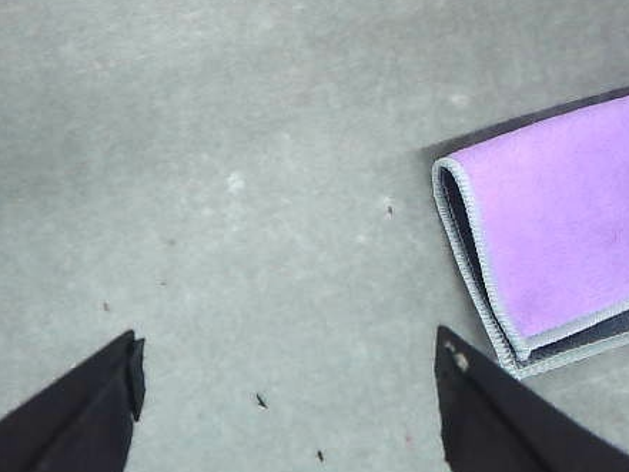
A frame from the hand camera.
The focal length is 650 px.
- what is distance between the surface at (64,447) and the surface at (320,36)
- Roughly 28.5 cm.
- If you measured straight from the surface at (515,187) to the surface at (561,338) with a ruler, what would you get?
- approx 7.9 cm
- Compute the depth of the surface at (596,236) in camera coordinates.
- Approximately 33.9 cm.
- If I'm looking through this camera, how far away is the surface at (226,290)?
- It's about 32.1 cm away.
